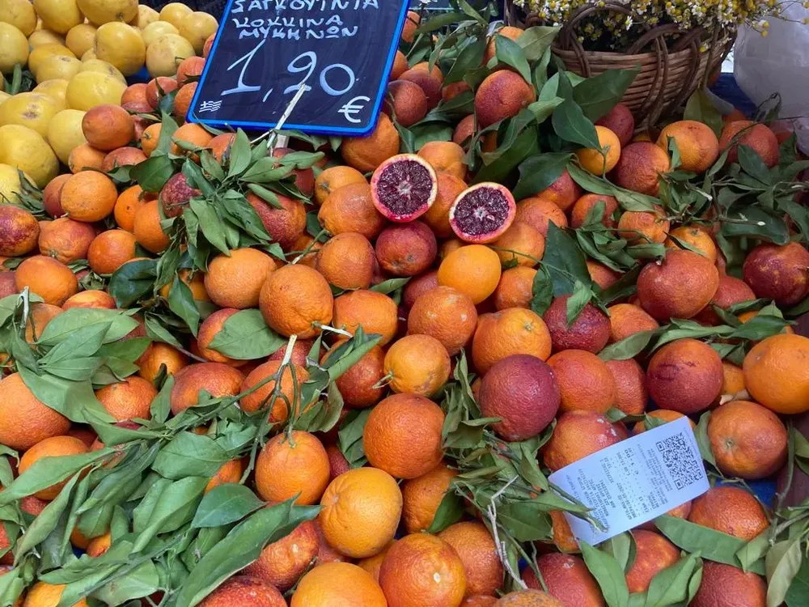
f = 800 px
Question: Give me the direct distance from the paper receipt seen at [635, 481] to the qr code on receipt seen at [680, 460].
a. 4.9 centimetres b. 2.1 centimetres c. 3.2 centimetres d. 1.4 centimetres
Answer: a

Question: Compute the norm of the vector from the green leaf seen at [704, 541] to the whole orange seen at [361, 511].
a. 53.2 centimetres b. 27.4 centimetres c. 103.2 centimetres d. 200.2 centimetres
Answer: b

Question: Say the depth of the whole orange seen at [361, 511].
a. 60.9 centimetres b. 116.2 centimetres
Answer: a

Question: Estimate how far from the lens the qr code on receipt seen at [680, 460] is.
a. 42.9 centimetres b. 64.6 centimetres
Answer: b

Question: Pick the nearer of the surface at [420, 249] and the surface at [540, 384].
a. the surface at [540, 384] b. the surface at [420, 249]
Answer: a

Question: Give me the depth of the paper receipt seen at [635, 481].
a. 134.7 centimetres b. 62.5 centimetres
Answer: b

